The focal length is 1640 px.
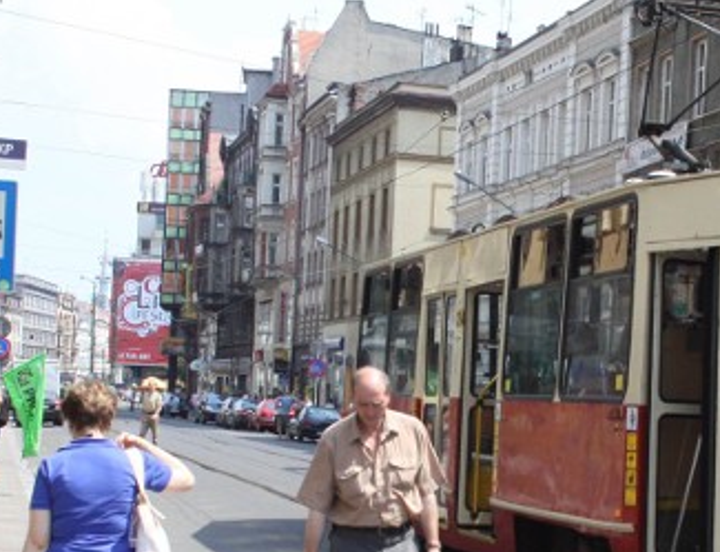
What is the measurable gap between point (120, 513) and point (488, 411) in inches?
325

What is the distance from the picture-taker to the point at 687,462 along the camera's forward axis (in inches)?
412

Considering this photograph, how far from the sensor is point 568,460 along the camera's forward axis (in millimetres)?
11527

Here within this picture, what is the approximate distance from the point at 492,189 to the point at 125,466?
51.2 meters

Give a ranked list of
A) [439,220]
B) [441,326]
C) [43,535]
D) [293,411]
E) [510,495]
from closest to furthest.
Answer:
[43,535]
[510,495]
[441,326]
[293,411]
[439,220]

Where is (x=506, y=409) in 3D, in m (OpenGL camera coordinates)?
(1.17, -1.07, -13.08)

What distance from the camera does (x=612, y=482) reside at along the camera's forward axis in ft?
35.2

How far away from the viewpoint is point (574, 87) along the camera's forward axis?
49.1 m

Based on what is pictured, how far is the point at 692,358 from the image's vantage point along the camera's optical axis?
10506 millimetres

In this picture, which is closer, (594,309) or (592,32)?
(594,309)

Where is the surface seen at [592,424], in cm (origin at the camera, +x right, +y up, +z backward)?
(160, -102, -1114)

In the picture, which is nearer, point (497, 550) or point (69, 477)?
point (69, 477)

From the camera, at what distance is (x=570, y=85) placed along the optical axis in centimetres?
4941

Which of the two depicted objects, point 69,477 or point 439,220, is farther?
point 439,220

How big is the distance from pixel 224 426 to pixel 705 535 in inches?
2447

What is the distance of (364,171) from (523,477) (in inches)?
2445

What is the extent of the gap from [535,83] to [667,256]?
4297cm

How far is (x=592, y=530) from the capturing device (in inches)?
431

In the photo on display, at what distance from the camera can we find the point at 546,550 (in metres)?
12.8

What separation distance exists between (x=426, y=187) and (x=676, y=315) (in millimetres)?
58784

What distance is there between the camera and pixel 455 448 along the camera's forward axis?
1464cm

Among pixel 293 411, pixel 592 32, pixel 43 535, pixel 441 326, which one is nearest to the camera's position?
pixel 43 535

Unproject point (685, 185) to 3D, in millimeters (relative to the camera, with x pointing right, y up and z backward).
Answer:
(2090, 584, -10457)
